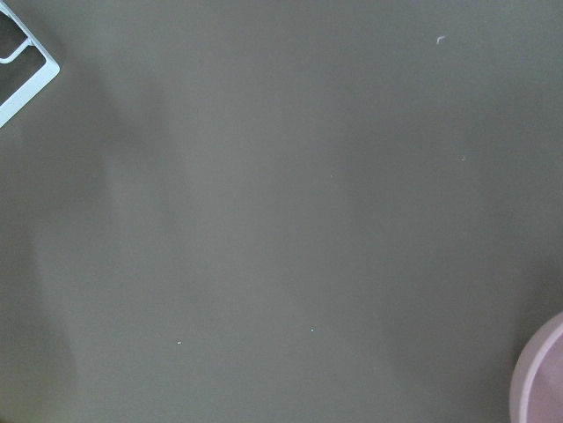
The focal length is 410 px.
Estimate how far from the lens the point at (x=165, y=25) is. 11.9 inches
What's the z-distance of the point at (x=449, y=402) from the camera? 9.9 inches
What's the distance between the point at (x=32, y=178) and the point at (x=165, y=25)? 5.9 inches
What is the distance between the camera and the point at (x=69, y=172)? 11.7 inches
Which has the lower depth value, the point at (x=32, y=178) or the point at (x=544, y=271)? The point at (x=544, y=271)
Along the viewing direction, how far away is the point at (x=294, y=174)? 10.9 inches
